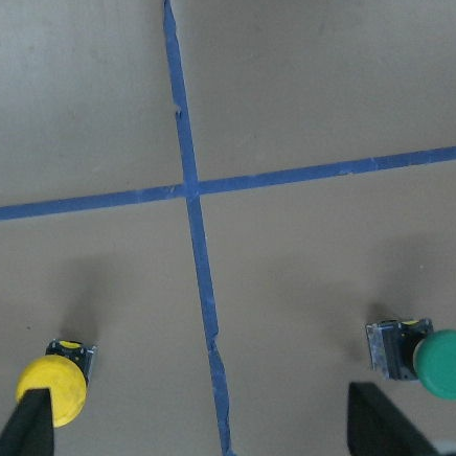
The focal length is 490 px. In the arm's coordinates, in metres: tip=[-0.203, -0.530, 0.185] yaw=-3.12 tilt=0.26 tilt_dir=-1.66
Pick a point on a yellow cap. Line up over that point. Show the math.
Yellow cap: pixel (55, 372)
Spot straight below the gripper: (172, 342)
Gap right in the picture: about -0.069 m
Gap up in the picture: about -0.009 m
Picture right, in the arm's axes = (cos(yaw), sin(yaw)) = (cos(-3.12), sin(-3.12)) = (-1.000, -0.022)
Picture up, in the arm's axes = (-sin(yaw), cos(yaw)) = (0.022, -1.000)
Move = gap right * picture right + gap up * picture up = -0.069 * (-1.000, -0.022) + (-0.009) * (0.022, -1.000) = (0.069, 0.011) m
Target = tip + move = (-0.203, -0.530) + (0.069, 0.011) = (-0.134, -0.519) m
Distance to move = sqrt(0.069^2 + 0.011^2) = 0.070 m
Lined up before moving (within 0.02 m)? 0.070 >= 0.02, so no
